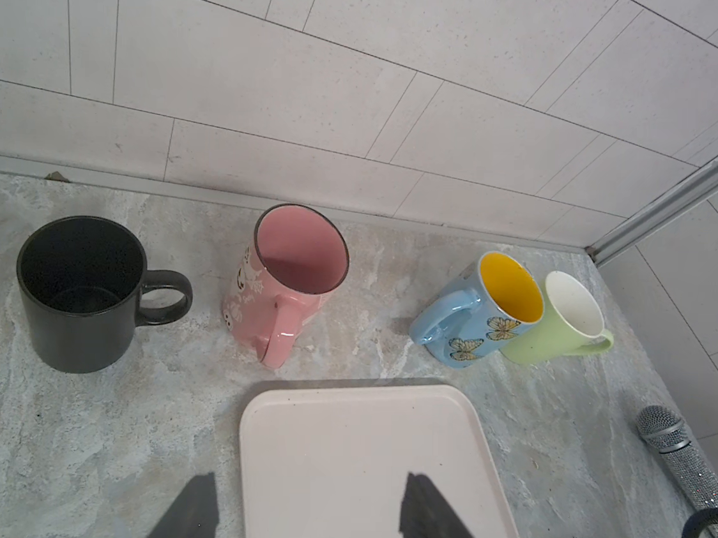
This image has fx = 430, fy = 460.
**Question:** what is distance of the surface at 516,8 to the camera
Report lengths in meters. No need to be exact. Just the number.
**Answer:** 0.43

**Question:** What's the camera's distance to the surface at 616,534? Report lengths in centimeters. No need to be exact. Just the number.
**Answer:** 52

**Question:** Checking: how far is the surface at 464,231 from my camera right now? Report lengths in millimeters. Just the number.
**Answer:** 675

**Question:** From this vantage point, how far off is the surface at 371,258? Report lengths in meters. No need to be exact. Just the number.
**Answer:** 0.55

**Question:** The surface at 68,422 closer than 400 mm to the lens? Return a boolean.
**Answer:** true

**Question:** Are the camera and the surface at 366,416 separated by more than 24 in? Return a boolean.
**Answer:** false

